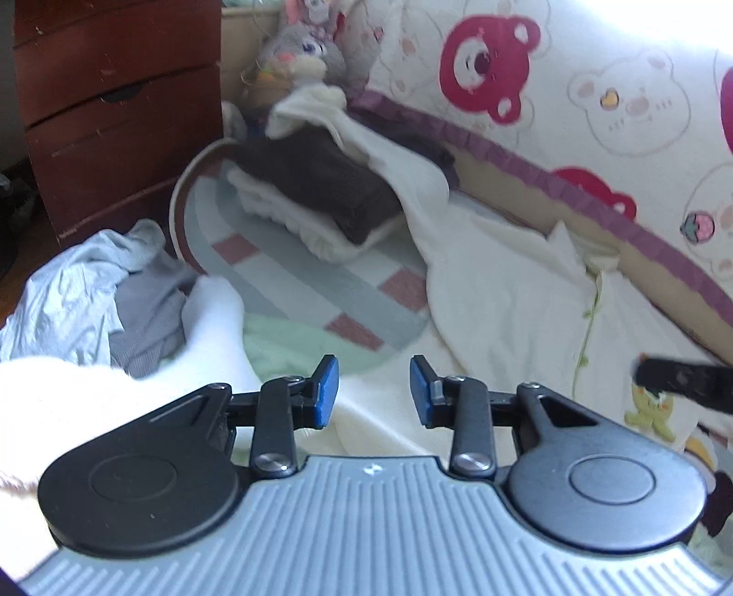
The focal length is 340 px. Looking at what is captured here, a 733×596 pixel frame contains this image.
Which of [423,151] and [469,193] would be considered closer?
[423,151]

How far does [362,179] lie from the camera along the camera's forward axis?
17.53 inches

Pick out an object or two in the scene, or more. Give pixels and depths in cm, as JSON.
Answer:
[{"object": "cream garment", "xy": [504, 303], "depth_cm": 47.4}]

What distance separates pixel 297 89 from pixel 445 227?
403 mm

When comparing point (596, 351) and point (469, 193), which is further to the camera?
point (469, 193)

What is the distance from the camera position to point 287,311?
0.43 m

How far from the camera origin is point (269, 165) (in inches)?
18.14

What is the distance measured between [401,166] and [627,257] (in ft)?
1.63

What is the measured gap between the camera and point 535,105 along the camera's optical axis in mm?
536

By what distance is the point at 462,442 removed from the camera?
0.223ft

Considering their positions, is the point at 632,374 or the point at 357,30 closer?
the point at 632,374

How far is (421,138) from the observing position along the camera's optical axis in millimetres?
589

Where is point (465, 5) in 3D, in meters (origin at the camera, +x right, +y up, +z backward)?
(0.195, 0.601, -0.505)

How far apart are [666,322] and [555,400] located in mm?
688

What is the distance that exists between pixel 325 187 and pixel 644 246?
0.61 m

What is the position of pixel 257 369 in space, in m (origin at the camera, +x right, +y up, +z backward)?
(-0.122, -0.080, -0.346)

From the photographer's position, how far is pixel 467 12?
0.51 metres

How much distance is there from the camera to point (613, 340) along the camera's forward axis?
445mm
